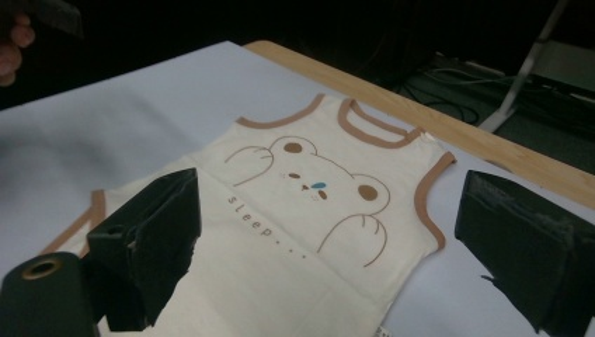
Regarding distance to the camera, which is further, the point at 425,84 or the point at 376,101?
the point at 425,84

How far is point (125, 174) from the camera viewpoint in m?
0.349

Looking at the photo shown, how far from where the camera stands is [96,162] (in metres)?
0.365

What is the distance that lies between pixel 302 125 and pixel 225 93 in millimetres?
151

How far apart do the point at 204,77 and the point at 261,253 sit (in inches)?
14.41

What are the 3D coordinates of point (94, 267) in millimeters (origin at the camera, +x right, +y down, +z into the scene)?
(-41, 20, 61)

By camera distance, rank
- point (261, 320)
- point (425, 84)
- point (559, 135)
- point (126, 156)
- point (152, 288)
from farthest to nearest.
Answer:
point (425, 84) > point (559, 135) > point (126, 156) > point (261, 320) > point (152, 288)

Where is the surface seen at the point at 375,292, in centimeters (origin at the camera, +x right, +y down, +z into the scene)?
(6.4, 10.2, 24.9)

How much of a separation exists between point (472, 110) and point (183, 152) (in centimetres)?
170.1

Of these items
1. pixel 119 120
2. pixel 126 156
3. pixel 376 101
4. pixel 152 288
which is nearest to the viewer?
pixel 152 288

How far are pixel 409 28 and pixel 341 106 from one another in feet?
4.707

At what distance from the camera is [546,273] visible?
6.2 centimetres

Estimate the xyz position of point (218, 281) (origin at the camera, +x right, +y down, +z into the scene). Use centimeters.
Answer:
(-6.6, 9.5, 25.5)

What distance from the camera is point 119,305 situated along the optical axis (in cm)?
6.4

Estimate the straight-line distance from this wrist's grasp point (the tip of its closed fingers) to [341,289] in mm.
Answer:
169

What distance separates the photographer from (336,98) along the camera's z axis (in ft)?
1.557

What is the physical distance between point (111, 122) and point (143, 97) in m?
0.073

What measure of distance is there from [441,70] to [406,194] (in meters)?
1.965

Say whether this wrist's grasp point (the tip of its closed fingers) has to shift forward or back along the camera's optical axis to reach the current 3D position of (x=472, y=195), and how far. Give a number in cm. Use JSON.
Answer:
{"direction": "back", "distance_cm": 2.7}

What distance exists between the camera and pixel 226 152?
0.379 metres

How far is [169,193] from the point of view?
7.7 cm

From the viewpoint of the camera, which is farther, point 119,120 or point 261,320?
point 119,120

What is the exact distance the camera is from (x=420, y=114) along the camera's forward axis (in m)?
0.490

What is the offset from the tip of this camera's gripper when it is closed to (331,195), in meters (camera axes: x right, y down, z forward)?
(0.028, 0.023, 0.214)

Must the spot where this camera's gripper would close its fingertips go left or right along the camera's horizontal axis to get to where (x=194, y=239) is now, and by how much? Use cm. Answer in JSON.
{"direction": "left", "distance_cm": 3.8}

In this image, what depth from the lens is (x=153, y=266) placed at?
0.068 meters

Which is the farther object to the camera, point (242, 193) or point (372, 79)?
point (372, 79)
